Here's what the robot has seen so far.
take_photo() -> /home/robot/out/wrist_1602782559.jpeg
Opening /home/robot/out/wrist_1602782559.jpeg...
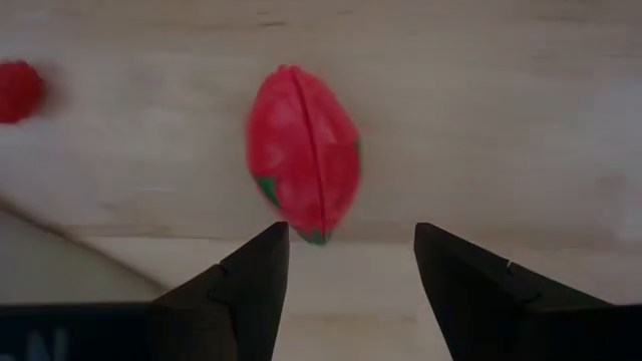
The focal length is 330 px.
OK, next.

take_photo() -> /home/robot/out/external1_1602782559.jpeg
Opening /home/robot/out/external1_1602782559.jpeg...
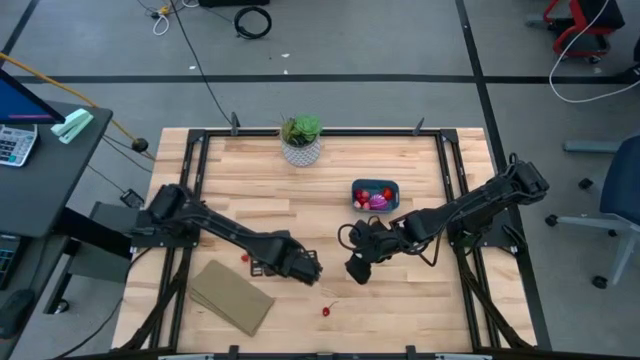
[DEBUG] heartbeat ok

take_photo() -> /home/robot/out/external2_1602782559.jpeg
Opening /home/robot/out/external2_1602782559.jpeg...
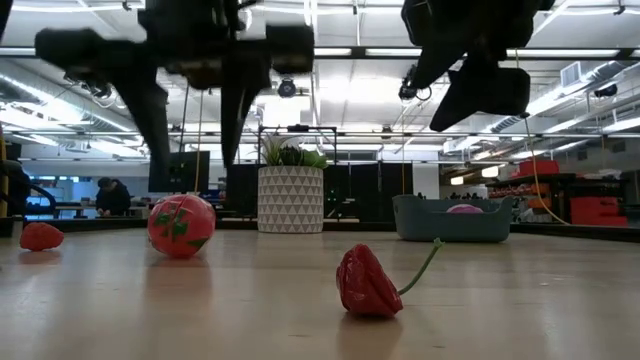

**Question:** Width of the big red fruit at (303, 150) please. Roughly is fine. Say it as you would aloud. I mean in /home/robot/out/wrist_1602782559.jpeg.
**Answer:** six centimetres

